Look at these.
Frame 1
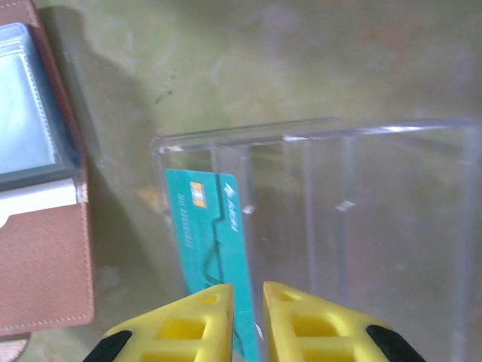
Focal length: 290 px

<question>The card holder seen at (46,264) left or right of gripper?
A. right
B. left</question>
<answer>B.</answer>
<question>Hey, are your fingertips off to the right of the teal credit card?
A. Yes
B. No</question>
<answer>A.</answer>
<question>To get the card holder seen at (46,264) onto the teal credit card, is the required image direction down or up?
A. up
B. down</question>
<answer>A.</answer>
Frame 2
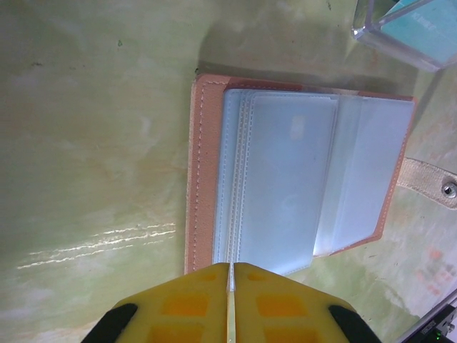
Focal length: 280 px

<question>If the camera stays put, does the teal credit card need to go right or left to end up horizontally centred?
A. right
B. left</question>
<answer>B.</answer>
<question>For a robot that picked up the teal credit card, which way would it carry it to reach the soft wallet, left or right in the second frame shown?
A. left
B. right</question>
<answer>A.</answer>
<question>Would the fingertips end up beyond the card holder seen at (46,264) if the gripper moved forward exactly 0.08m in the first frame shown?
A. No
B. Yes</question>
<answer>B.</answer>
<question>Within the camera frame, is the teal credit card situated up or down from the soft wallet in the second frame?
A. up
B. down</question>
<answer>A.</answer>
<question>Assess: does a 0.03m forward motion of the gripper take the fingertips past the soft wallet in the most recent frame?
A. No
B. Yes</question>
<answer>A.</answer>
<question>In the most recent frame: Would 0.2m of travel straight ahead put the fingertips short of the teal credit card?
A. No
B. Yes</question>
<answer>A.</answer>
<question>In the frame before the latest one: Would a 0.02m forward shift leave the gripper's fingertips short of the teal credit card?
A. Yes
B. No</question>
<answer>A.</answer>
